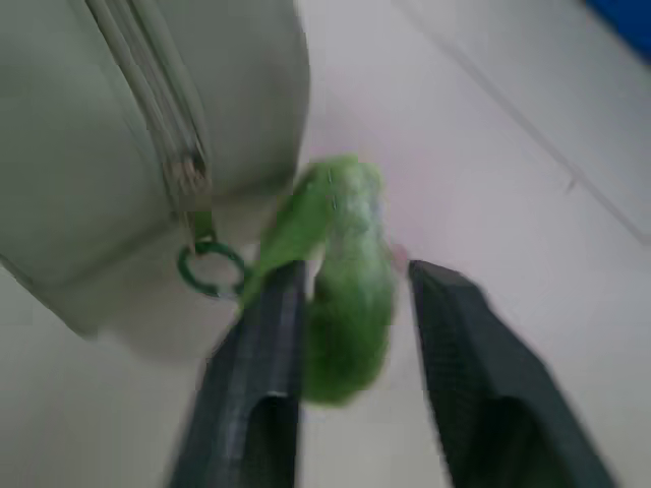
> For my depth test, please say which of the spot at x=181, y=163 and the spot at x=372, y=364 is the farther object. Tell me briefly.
The spot at x=181, y=163 is further.
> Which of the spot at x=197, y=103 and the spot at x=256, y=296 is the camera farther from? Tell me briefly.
The spot at x=197, y=103 is the farther one.
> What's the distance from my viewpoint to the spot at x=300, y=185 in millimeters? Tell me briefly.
118 millimeters or so.
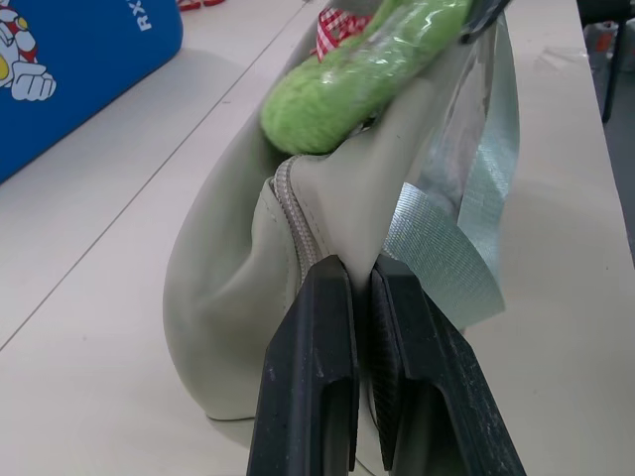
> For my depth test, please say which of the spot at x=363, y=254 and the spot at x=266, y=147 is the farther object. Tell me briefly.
The spot at x=266, y=147 is further.
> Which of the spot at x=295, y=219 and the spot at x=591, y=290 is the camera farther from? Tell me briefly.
The spot at x=591, y=290 is the farther one.
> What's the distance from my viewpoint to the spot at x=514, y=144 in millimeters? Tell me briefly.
212 millimeters or so.
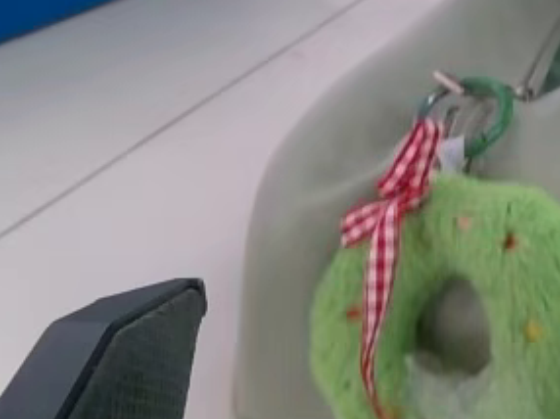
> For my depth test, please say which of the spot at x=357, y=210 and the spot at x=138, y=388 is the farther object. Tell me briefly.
The spot at x=357, y=210 is further.
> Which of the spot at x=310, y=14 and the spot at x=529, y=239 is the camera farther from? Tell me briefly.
The spot at x=310, y=14 is the farther one.
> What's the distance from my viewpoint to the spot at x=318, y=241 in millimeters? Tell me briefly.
172 millimeters or so.
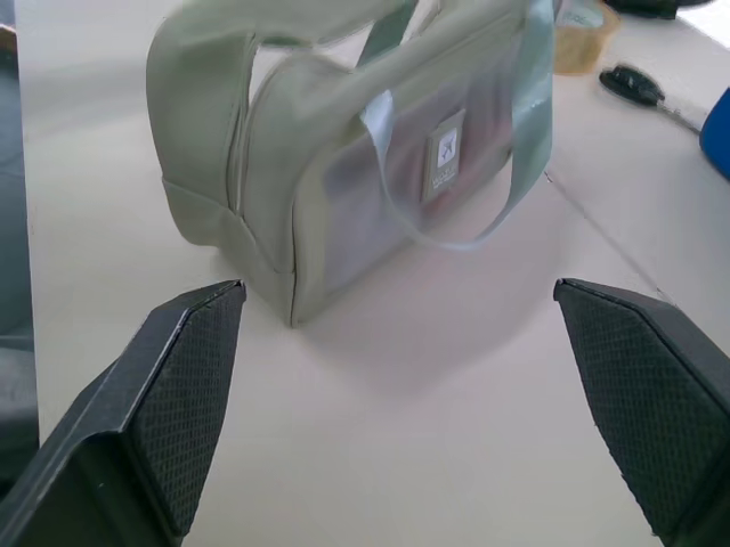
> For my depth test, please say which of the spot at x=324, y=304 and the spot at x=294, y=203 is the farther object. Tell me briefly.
The spot at x=324, y=304 is further.
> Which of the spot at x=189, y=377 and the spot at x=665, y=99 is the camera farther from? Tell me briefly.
The spot at x=665, y=99 is the farther one.
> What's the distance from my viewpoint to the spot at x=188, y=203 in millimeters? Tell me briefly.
235 millimeters or so.
